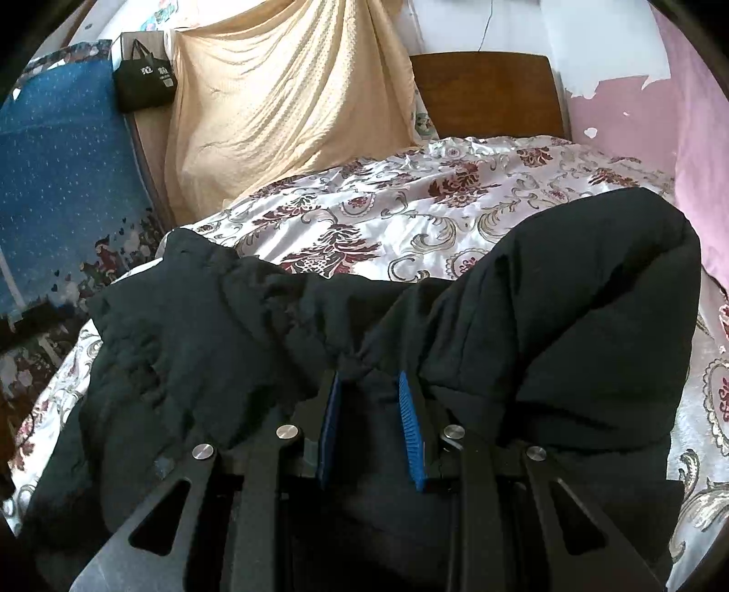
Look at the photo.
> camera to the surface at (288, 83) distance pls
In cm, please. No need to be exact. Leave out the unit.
85
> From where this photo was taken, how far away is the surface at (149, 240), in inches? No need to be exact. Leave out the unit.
36
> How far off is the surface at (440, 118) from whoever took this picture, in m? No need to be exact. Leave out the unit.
1.06
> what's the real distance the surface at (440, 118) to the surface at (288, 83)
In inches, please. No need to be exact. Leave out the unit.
28
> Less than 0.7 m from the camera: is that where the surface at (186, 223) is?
No
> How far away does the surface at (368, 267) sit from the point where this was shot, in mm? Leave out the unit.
317
